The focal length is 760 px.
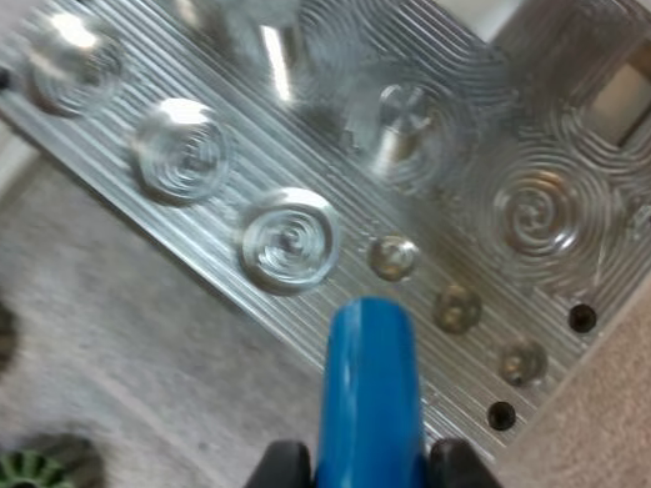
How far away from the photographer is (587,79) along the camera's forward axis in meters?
0.287

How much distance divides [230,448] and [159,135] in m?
0.138

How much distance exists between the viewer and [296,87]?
28.8cm

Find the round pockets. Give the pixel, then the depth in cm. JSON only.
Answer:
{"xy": [183, 154], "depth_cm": 28.7}

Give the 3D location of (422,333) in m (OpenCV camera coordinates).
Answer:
(0.036, 0.033, 0.277)

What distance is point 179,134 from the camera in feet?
0.941

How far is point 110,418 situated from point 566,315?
19.5cm

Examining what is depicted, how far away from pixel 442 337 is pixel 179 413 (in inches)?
4.94

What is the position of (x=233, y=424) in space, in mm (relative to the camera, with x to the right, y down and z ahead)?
(-40, 79, 330)

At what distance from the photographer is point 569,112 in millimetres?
286

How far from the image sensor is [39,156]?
321 millimetres

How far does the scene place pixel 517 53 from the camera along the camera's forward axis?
288 mm

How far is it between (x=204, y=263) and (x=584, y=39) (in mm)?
164

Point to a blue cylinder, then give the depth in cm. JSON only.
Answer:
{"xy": [367, 392], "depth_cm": 11.3}

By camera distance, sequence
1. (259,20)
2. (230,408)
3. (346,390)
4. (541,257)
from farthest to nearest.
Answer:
(230,408), (541,257), (259,20), (346,390)

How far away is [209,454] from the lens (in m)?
0.329

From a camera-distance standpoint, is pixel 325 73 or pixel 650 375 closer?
pixel 325 73

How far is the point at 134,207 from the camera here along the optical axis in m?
0.286

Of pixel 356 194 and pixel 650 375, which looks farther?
pixel 650 375
